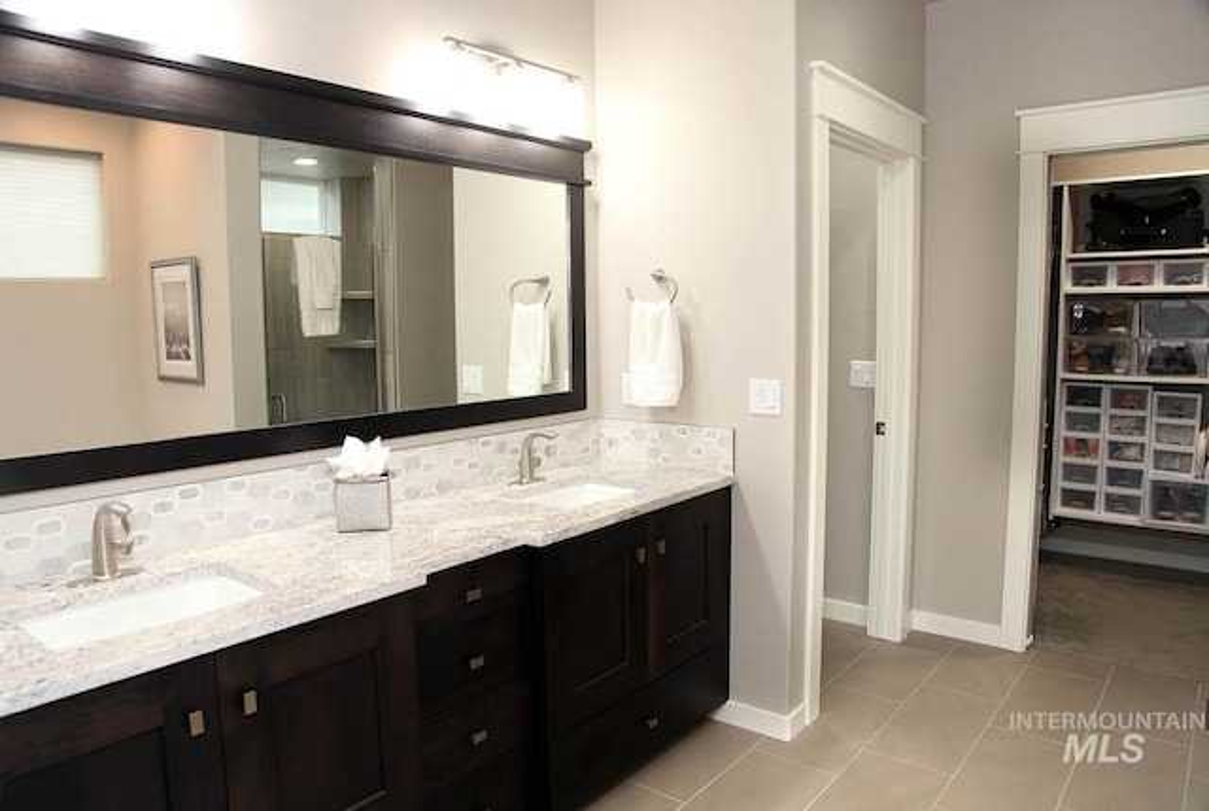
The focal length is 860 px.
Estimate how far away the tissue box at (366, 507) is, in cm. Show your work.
Endpoints: (333, 503), (392, 503)
Actual size ≈ 15.3 cm
Size in pixels = 392 - 333 = 59 px
Depth = focal length × actual size / size in pixels = 860 × 15.3 / 59 = 223.0 cm
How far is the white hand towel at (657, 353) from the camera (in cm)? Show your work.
Endpoints: (653, 300), (653, 407)
Actual size ≈ 37.6 cm
Size in pixels = 407 - 300 = 107 px
Depth = focal length × actual size / size in pixels = 860 × 37.6 / 107 = 302.2 cm
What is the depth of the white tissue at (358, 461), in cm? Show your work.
Endpoints: (327, 459), (390, 459)
Actual size ≈ 16.6 cm
Size in pixels = 390 - 327 = 63 px
Depth = focal length × actual size / size in pixels = 860 × 16.6 / 63 = 226.6 cm
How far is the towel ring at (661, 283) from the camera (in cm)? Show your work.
Endpoints: (625, 288), (678, 290)
Actual size ≈ 19.2 cm
Size in pixels = √((678 - 625)² + (290 - 288)²) = 53 px
Depth = focal length × actual size / size in pixels = 860 × 19.2 / 53 = 311.5 cm
